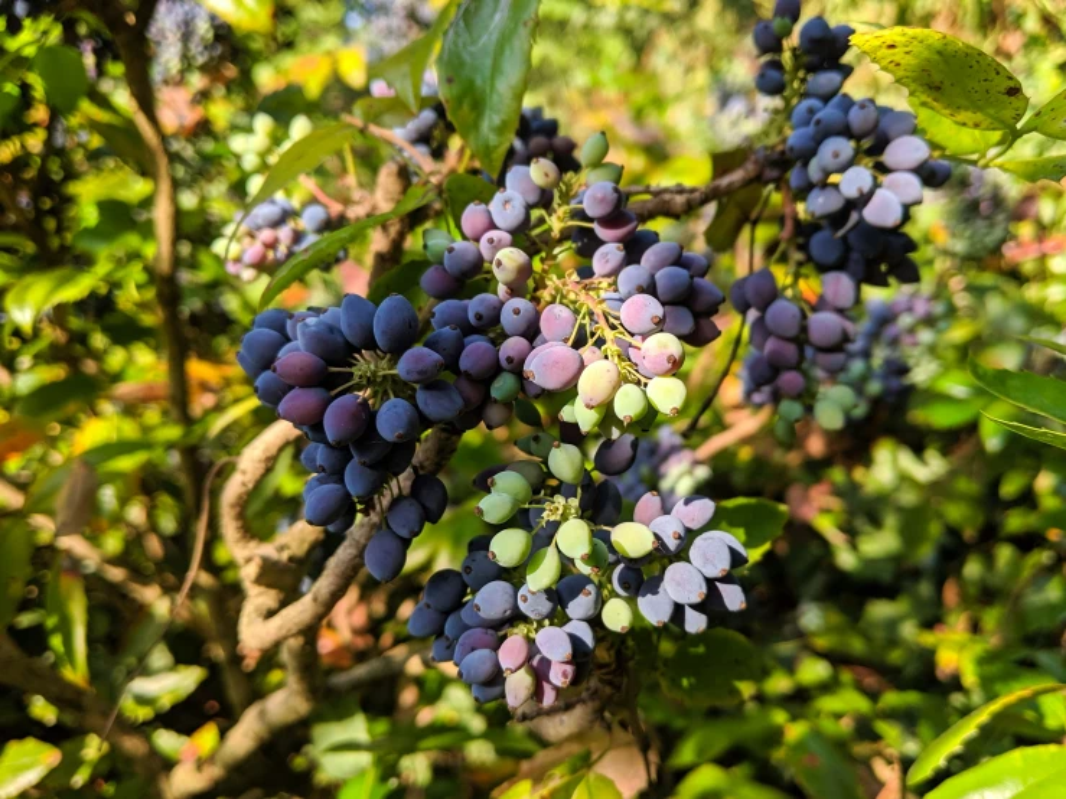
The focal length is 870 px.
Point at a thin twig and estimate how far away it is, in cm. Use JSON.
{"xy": [182, 590], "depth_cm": 30.1}
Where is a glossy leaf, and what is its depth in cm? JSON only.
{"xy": [339, 243], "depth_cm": 22.6}
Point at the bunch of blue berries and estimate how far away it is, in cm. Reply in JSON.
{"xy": [570, 576], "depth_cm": 21.0}
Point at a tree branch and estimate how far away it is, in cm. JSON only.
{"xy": [335, 571], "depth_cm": 22.2}
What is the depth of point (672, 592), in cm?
20.9
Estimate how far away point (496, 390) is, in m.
0.194
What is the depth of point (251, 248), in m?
0.311
